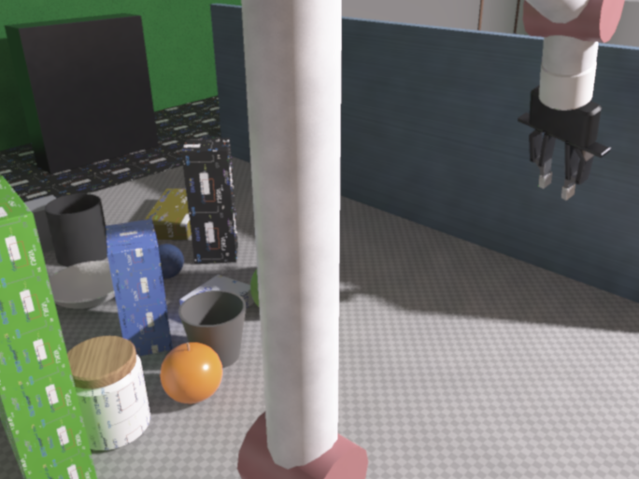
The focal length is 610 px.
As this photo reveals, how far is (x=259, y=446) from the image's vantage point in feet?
1.615

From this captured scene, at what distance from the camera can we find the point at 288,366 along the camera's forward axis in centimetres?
42.8

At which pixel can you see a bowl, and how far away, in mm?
(82, 285), 969 mm

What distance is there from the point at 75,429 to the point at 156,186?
2.770ft

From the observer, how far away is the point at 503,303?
91.5 cm

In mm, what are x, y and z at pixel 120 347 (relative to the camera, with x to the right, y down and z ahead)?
(-217, 118, 663)

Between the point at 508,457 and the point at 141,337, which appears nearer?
the point at 508,457

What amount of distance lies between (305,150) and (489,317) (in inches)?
23.89

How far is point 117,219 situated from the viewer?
1201mm

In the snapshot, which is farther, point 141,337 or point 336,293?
point 141,337

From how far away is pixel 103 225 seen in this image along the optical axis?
3.414 feet

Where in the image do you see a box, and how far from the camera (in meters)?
(16,328), 0.510 meters

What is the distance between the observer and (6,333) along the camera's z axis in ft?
1.661

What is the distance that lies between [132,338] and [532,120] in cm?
59.0

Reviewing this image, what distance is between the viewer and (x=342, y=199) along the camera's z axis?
1.279 metres

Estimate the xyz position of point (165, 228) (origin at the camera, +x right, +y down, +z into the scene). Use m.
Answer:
(-0.281, -0.021, 1.106)

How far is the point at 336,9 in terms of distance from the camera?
33.8 cm

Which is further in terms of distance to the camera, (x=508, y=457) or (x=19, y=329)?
(x=508, y=457)

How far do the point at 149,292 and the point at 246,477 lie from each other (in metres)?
0.339
